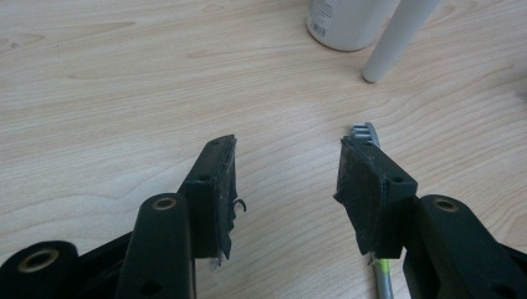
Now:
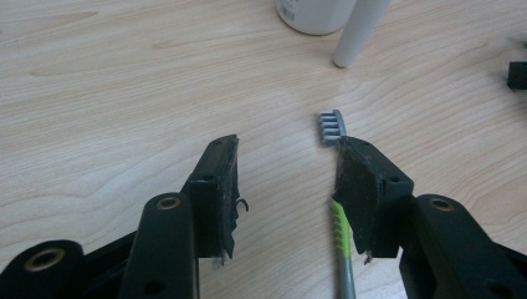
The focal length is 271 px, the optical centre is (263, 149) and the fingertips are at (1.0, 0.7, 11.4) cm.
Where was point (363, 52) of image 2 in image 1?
[392, 69]
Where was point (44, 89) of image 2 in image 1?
[81, 91]
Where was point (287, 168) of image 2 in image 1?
[320, 179]
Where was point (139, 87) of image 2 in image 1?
[173, 93]
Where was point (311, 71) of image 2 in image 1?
[341, 85]
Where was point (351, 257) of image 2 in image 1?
[388, 271]
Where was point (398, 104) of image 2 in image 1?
[428, 120]
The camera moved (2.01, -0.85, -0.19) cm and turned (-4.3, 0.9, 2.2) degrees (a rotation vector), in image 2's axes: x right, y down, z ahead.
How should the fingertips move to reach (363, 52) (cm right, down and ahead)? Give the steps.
Match in image 1: (392, 69)
Lens distortion: small
With the camera's turn undone = (392, 69) rotated by (4.3, -0.9, -2.2) degrees = (386, 42)
Parallax in x = 386 − 363 = 23 px
Pixels from centre = 386 − 263 = 123 px
Depth = (focal length × move right − pixels from centre × move ahead) ÷ parallax = (271 × 2.01 − 123 × (-0.19)) ÷ 23 = (544.71 − (-23.37)) ÷ 23 = 568.08 ÷ 23 = 24.7 cm
Right of the camera = (x − centre x) × depth ÷ focal length = (363 − 263) × 24.7 ÷ 271 = 9.1 cm
Down from the camera = (y − centre y) × depth ÷ focal length = (52 − 149) × 24.7 ÷ 271 = -8.8 cm
From the fingertips = (right, down, depth) − fingertips = (9.1, -8.8, 24.7) − (1.0, 0.7, 11.4) = (8.1, -9.5, 13.3) cm
Between the fingers? no
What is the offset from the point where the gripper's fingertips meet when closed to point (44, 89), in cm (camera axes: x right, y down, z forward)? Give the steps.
Match in image 1: (81, 91)
Lens distortion: small
With the camera's turn undone = (81, 91) rotated by (4.3, -0.9, -2.2) degrees = (69, 76)
Parallax in x = 69 − 44 = 25 px
Pixels from centre = 69 − 263 = -194 px
Depth = (focal length × move right − pixels from centre × move ahead) ÷ parallax = (271 × 2.01 − (-194) × (-0.19)) ÷ 25 = (544.71 − 36.86) ÷ 25 = 507.85 ÷ 25 = 20.3 cm
Right of the camera ≈ -16.7 cm
Down from the camera ≈ -4.6 cm
From the fingertips = (right, down, depth) − fingertips = (-16.7, -4.6, 20.3) − (1.0, 0.7, 11.4) = (-17.7, -5.3, 8.9) cm
Between the fingers? no
